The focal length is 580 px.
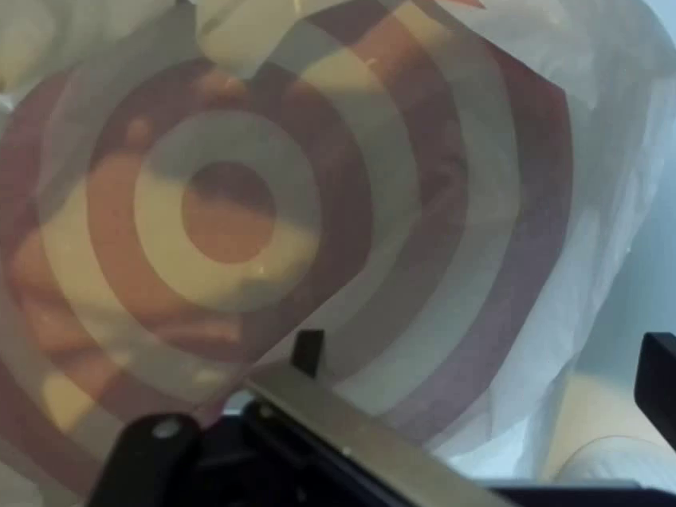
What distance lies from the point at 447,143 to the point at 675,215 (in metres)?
0.098

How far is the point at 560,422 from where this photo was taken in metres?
0.245

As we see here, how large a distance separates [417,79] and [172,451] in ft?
0.605

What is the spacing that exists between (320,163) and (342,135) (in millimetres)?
15

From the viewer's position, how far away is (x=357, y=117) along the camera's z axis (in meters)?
0.243

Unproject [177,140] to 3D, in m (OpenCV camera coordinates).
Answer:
(-0.068, -0.048, 0.257)

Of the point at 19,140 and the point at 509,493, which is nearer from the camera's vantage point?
the point at 509,493

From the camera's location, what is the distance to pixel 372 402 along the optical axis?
0.252m

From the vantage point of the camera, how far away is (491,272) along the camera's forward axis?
9.43 inches

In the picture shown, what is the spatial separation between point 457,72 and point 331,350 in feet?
0.417

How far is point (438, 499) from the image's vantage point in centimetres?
7.8

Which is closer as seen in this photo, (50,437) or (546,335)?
(546,335)

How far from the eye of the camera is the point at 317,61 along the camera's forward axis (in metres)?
0.244

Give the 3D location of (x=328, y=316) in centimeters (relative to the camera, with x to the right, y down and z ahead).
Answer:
(-0.4, 2.7, 25.2)

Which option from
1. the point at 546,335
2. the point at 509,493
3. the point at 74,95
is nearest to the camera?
the point at 509,493

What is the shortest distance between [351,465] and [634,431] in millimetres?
204

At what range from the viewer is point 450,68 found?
0.235 m

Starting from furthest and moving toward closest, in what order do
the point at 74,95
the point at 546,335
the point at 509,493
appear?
the point at 74,95
the point at 546,335
the point at 509,493

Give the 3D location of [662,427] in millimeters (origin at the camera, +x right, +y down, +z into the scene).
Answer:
(83, 45, 144)

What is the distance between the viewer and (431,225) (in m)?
0.242

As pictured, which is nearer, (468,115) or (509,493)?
(509,493)

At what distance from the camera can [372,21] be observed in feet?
0.783
